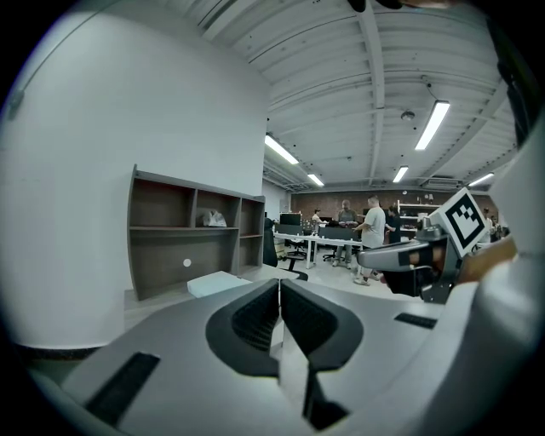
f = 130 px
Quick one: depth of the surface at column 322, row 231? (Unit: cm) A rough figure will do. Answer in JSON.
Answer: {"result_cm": 275}
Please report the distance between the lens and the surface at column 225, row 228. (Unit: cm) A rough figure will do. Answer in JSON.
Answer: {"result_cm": 77}
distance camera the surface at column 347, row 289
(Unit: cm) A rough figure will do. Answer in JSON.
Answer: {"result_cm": 189}
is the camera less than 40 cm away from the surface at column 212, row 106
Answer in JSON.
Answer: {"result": false}
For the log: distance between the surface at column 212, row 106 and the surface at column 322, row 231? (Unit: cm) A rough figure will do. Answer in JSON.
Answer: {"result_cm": 278}
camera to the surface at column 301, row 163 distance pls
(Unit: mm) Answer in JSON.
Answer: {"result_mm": 3686}
